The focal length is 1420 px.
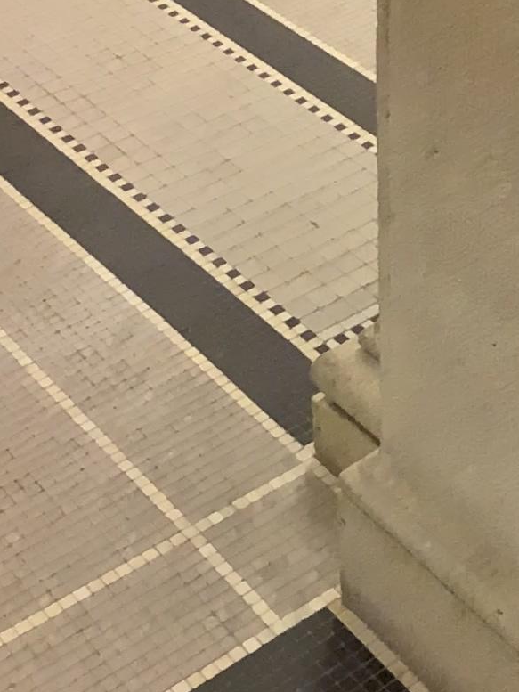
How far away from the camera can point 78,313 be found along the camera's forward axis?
2.26m

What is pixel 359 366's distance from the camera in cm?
183

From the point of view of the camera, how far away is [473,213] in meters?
1.25

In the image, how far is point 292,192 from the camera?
2.47 m

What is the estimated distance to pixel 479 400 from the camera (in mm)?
1363

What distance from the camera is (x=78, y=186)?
99.5 inches

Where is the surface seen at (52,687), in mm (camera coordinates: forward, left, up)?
(1714, 244, -404)

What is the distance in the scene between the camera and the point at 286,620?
69.6 inches

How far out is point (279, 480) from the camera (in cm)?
194

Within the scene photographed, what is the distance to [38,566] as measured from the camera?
1.85 metres
